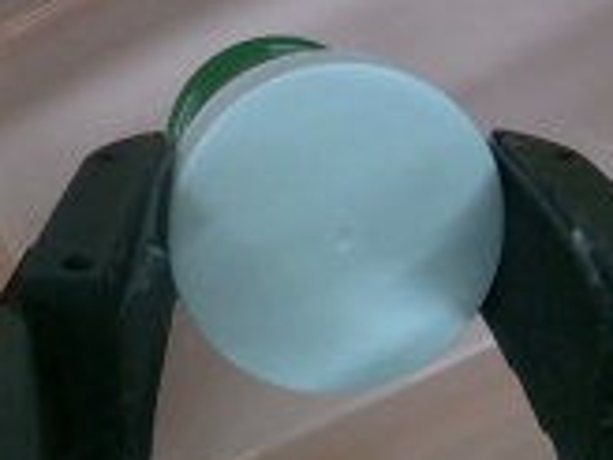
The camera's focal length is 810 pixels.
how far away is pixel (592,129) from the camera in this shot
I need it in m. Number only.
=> 0.241
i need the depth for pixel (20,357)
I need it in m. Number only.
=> 0.066
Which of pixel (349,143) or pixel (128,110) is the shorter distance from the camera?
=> pixel (349,143)
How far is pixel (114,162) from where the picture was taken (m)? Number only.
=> 0.095
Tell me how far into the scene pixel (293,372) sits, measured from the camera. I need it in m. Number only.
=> 0.097
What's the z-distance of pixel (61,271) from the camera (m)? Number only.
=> 0.073
